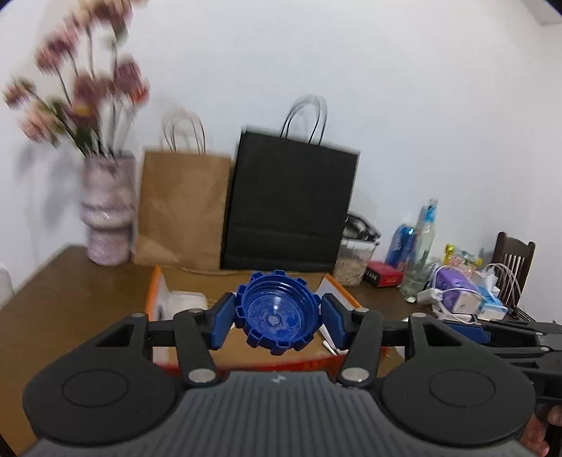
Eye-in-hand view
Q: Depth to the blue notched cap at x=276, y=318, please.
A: 14.7 cm.
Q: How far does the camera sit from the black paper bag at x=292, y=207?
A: 54.0 cm.
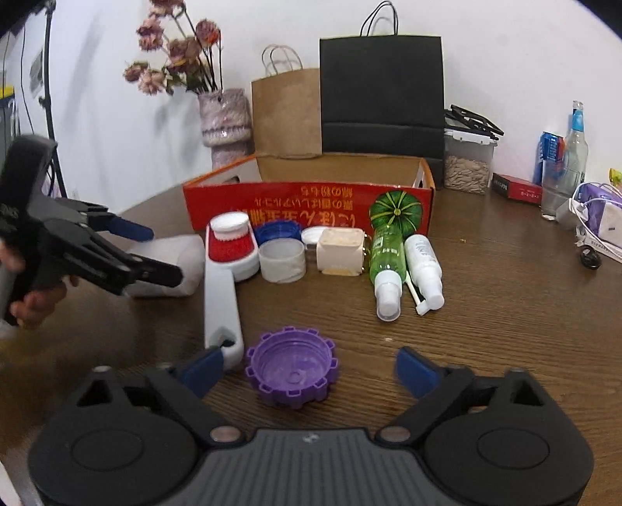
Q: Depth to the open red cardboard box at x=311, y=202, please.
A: 32.0 cm.
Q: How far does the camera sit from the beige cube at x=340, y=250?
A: 25.9 cm.
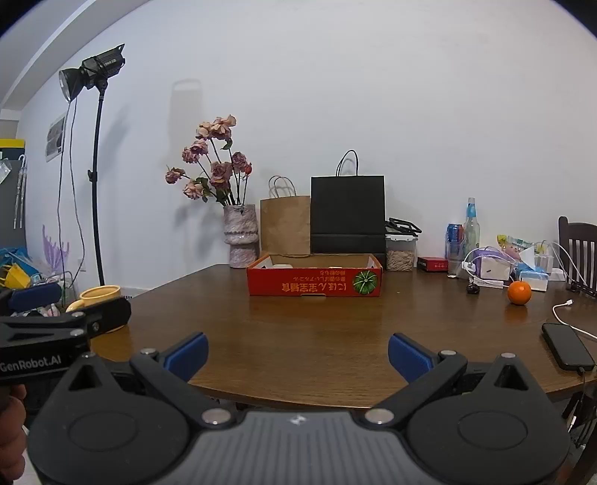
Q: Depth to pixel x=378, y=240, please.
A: 88.7 cm.
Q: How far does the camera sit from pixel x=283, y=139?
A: 100.1 cm.
